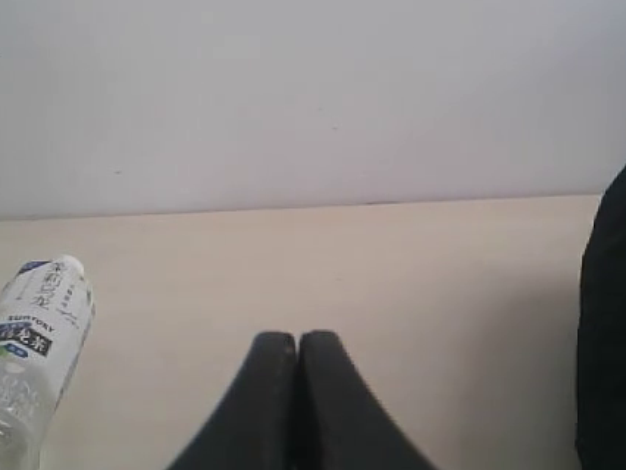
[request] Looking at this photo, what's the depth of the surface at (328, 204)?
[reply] 69.9 cm.
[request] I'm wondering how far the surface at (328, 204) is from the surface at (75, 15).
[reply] 28.4 cm.
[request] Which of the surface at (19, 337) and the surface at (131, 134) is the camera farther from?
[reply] The surface at (131, 134).
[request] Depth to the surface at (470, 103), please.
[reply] 64.8 cm.
